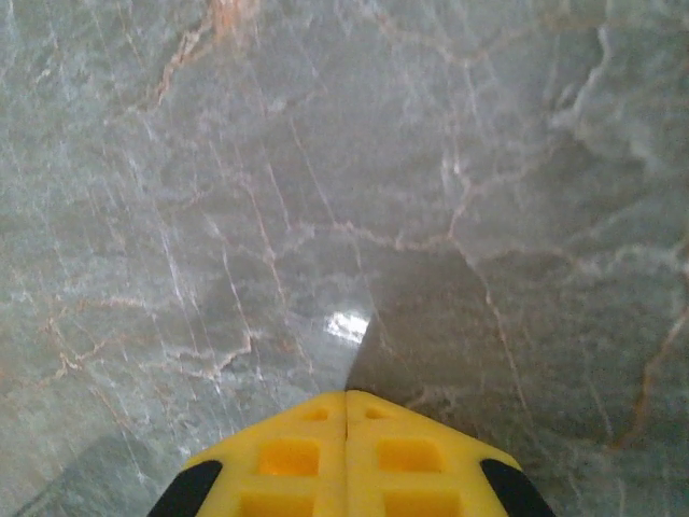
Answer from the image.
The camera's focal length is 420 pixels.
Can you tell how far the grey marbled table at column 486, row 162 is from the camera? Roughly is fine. 6 centimeters.
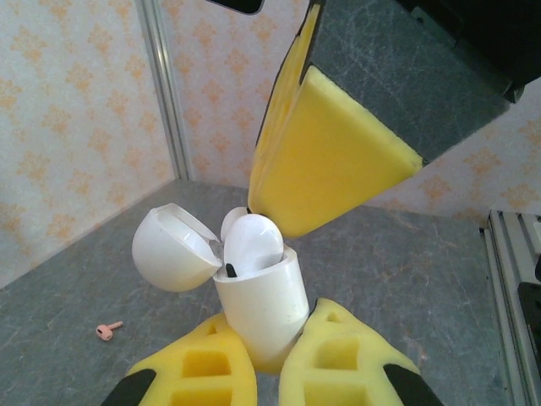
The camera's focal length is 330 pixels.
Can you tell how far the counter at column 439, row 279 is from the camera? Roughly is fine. 48 centimeters.
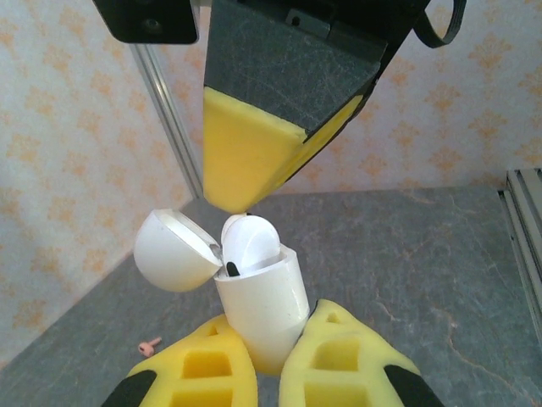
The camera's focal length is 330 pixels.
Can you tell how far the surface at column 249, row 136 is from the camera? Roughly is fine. 10 centimeters.
